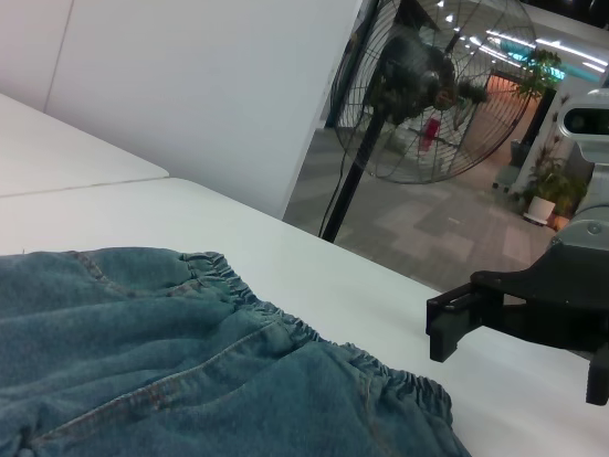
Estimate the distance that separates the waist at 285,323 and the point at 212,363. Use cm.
8.1cm
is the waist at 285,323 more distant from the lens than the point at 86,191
nope
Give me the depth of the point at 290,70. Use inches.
34.3in
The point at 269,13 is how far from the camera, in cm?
86.5cm
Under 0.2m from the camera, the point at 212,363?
nope
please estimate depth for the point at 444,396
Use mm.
452mm
